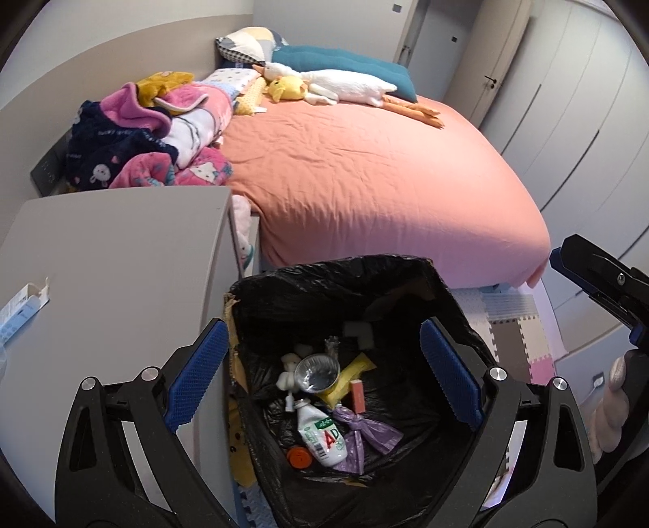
1. What's the range from the camera to the orange cap at (299,457)? Roughly is fine. Tell me briefly.
33 cm from the camera.
2. What's the range from the camera to the orange sheet at (385,174)? Roughly is fine. Tell me briefly.
86 cm from the camera.
3. What's the range from the camera to the purple wrapper at (365,431)? Roughly is fine. Tell me briefly.
38 cm from the camera.
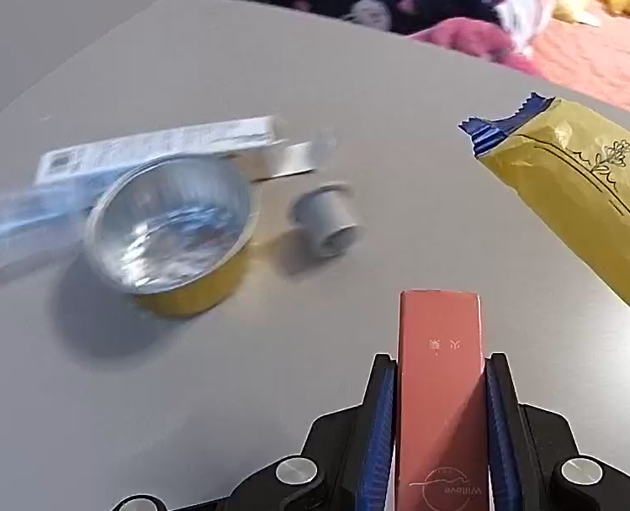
4. What's the range from the camera to pixel (493,77)? Roughly is fine. Tell me briefly.
36 cm from the camera.
5. What's the range from the camera to the foil cup at (172,235)? Roughly is fine. Tell me briefly.
26 cm from the camera.
6. What's the range from the camera to the small grey cap at (322,219)? Roughly is fine. Tell me briefly.
24 cm from the camera.
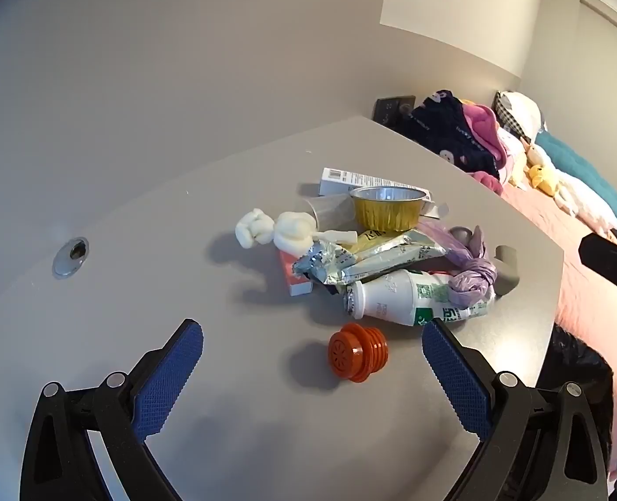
7. What's the range from the camera to the grey table at (137,245)? Roughly is fine. Tell me briefly.
26 cm from the camera.
8. What's the range from the camera to the orange cap at (358,358)? Roughly is fine. Tell me briefly.
17 cm from the camera.
9. What's the range from the camera to pixel (206,71)? Roughly is fine. Tell me briefly.
26 cm from the camera.
